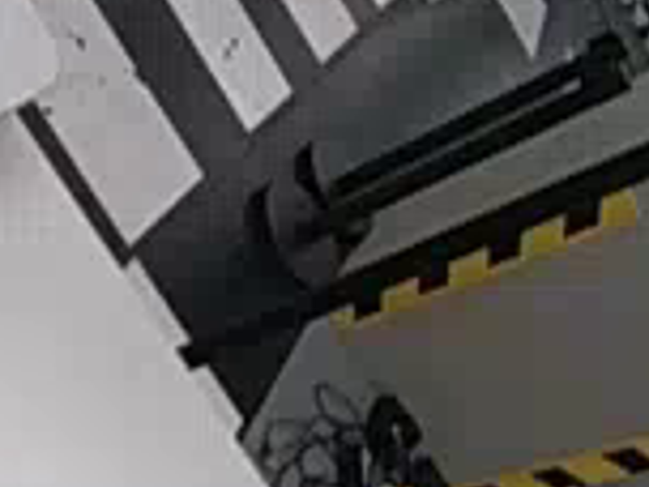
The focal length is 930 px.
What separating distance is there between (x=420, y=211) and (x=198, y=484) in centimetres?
213.5

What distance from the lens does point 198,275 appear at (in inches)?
78.38

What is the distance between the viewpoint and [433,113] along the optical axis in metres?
3.976

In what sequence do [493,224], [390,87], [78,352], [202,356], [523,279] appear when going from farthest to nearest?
[390,87] > [523,279] > [202,356] > [493,224] > [78,352]

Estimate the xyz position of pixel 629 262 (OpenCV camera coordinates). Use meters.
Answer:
(0.674, 0.040, 2.165)

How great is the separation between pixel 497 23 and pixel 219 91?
13.201 feet

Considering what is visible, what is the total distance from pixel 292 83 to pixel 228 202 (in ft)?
2.397

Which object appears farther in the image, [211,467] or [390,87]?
[390,87]

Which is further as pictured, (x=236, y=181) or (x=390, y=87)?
(x=390, y=87)

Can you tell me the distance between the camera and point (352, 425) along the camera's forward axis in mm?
2227

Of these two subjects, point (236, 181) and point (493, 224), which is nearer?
point (493, 224)

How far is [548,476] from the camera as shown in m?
2.443

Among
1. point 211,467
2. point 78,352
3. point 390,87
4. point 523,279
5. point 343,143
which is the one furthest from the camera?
point 390,87

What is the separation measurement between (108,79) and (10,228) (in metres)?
1.523

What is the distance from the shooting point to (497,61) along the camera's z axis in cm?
555.0

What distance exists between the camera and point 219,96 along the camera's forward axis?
2394 mm

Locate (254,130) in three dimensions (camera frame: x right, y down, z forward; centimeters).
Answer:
(-19.7, -30.7, 249.1)

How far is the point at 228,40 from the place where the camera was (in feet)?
8.415

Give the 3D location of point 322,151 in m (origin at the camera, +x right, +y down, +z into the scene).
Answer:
(-0.015, -0.277, 2.781)

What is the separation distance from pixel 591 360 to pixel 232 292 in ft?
2.862

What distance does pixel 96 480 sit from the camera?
52.2 cm

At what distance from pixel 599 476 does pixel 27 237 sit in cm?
213.5

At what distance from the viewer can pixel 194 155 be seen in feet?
7.120
